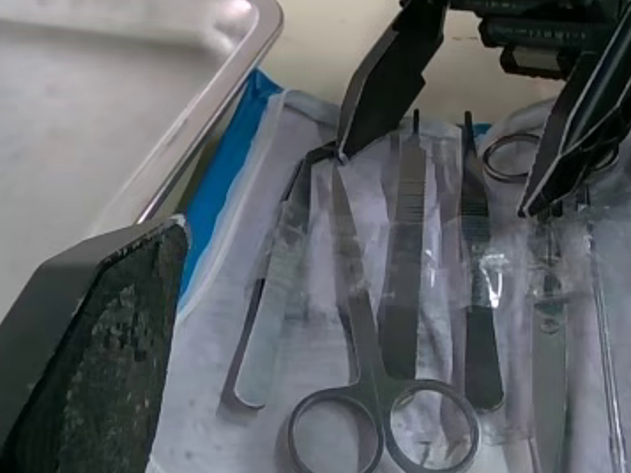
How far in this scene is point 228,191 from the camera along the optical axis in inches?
9.21

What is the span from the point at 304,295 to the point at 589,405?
80 millimetres

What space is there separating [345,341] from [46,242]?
0.110 m

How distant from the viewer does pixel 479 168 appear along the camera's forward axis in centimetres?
23.5

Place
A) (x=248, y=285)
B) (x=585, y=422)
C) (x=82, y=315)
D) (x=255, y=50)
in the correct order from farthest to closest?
(x=255, y=50) > (x=248, y=285) > (x=585, y=422) > (x=82, y=315)

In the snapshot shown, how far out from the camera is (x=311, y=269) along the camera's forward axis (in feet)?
0.687

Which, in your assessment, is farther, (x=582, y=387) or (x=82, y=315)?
(x=582, y=387)

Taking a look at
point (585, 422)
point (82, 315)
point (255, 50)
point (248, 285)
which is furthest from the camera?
point (255, 50)

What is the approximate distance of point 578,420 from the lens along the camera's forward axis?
0.170 meters

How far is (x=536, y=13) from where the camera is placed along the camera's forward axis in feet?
0.745

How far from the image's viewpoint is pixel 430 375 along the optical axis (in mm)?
179

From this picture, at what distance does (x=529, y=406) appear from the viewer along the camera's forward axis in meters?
0.173

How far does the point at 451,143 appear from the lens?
0.246 m

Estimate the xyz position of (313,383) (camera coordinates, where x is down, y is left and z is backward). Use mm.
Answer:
(36, 0, -180)

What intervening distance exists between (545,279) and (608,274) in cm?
1.9

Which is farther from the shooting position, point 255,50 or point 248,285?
point 255,50

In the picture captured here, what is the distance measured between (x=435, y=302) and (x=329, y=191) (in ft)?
0.192

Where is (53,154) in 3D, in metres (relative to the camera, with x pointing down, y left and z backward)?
(-0.032, 0.101, -0.274)

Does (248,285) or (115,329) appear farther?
(248,285)

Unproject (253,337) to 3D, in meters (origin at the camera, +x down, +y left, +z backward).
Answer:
(0.027, 0.016, -0.193)

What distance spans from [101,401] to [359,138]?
7.28 inches

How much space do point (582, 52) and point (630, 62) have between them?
33mm

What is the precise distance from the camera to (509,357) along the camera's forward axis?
0.599 ft
